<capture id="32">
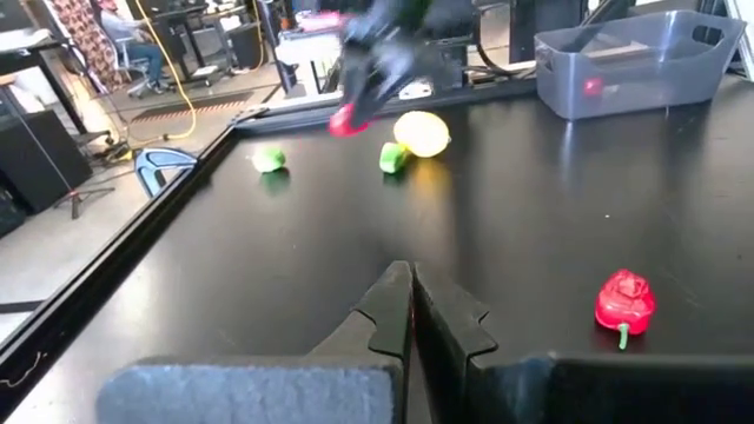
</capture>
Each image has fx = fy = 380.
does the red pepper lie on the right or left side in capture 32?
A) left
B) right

B

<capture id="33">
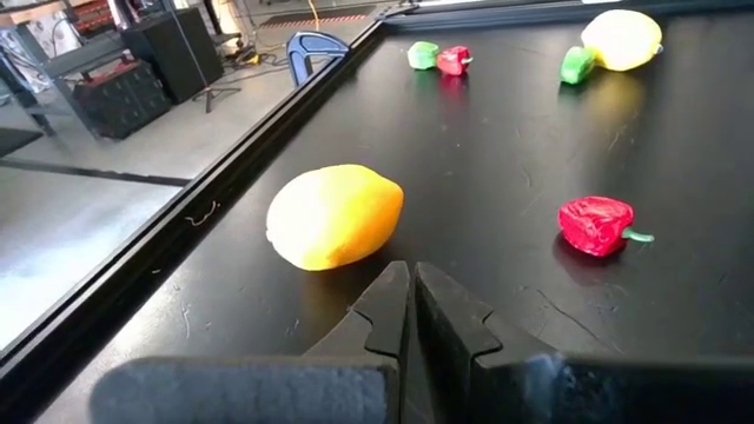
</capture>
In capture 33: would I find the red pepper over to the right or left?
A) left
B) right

B

